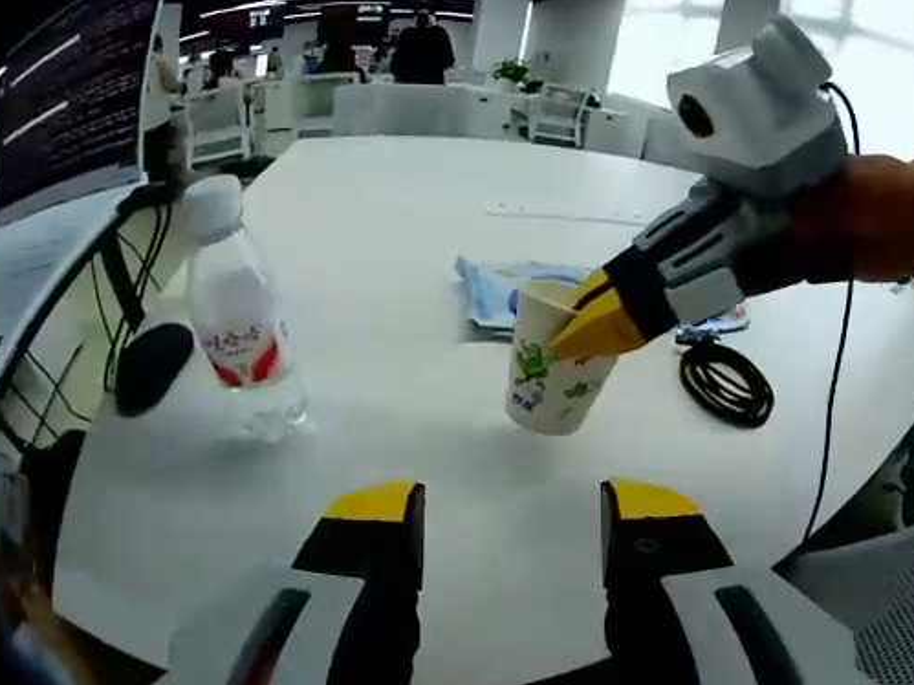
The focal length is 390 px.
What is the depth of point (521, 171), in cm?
82.5
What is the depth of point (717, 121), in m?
0.129
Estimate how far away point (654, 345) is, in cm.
38.3
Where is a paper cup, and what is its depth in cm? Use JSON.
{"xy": [552, 392], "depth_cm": 21.2}
